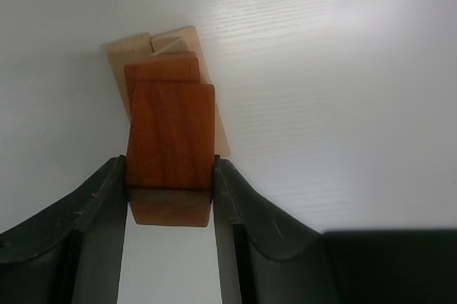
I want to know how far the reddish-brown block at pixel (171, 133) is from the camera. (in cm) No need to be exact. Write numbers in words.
fourteen centimetres
